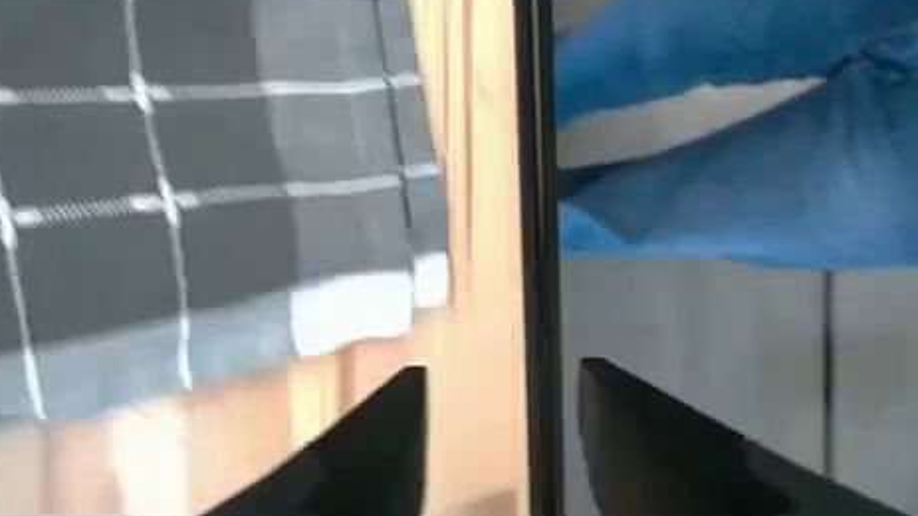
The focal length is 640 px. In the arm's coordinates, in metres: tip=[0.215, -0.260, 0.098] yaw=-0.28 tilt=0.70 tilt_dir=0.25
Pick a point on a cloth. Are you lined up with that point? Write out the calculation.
Cloth: pixel (131, 199)
Where the gripper would land if it went straight down: (281, 331)
Gap right in the image ≈ -0.041 m
Gap up in the image ≈ 0.038 m
Image right, in the arm's axes = (cos(yaw), sin(yaw)) = (cos(-0.28), sin(-0.28)) = (0.961, -0.276)
Image up, in the arm's axes = (-sin(yaw), cos(yaw)) = (0.276, 0.961)
Move = gap right · image right + gap up · image up = -0.041 · (0.961, -0.276) + 0.038 · (0.276, 0.961) = (-0.029, 0.048) m
New position = tip + move = (0.215, -0.260) + (-0.029, 0.048) = (0.186, -0.212) m
Distance to move = √((-0.029)² + 0.048²) = 0.056 m
Lined up (within 0.02 m)? 0.056 ≥ 0.02, so no
